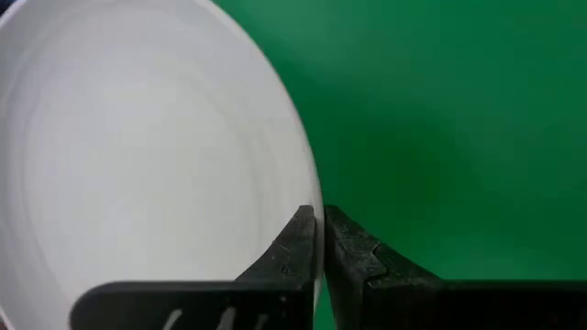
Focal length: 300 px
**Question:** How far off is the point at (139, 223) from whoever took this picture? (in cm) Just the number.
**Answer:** 16.3

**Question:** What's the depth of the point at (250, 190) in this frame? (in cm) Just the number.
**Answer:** 14.0

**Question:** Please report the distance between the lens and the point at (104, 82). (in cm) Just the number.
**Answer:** 15.2

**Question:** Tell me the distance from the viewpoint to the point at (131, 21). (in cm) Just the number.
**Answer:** 13.5

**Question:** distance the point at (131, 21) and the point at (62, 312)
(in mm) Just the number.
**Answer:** 170

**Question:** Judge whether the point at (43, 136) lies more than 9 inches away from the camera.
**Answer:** no

